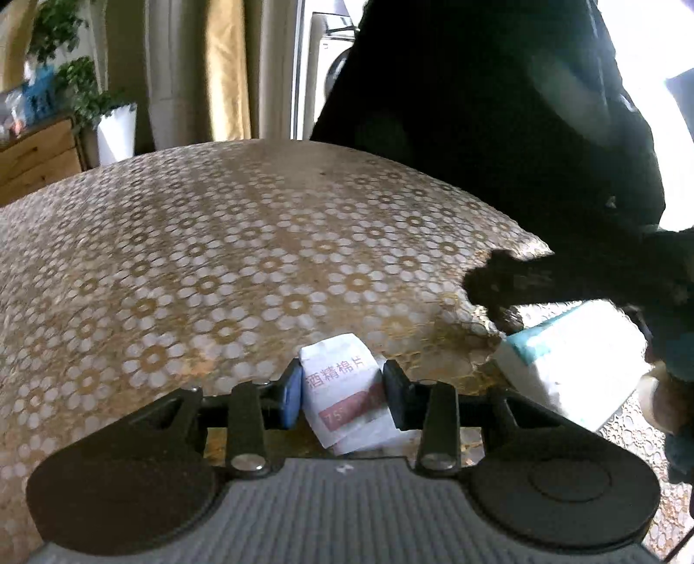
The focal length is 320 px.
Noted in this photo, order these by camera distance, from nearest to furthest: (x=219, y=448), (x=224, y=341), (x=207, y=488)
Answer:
(x=207, y=488) < (x=219, y=448) < (x=224, y=341)

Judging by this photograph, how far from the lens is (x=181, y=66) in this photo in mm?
1066

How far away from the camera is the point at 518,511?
38mm

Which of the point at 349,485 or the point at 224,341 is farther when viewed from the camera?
the point at 224,341

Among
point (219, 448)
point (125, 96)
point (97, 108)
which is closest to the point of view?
point (219, 448)

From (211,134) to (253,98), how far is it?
0.253 metres

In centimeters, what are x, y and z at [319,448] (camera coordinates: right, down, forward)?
(-1.2, 7.8, 14.5)

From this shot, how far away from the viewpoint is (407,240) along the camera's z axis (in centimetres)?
28.3

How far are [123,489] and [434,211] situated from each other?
34.0cm

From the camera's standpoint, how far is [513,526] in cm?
3.5

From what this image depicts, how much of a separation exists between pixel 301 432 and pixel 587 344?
0.195 m

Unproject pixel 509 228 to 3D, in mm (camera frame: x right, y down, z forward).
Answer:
(183, -67, 324)

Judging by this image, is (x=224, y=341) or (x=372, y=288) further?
(x=372, y=288)

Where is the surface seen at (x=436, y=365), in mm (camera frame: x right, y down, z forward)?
(56, 47, 188)

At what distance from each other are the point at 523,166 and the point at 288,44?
1.207 m

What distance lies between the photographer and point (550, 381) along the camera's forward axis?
0.513 feet

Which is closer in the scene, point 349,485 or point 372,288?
point 349,485

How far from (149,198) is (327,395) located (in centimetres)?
30.9

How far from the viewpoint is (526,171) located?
406 millimetres

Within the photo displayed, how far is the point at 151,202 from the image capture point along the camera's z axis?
0.300m

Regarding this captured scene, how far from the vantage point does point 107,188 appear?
325mm

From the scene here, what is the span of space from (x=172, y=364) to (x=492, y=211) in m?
0.356

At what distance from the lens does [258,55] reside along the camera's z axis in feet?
3.609
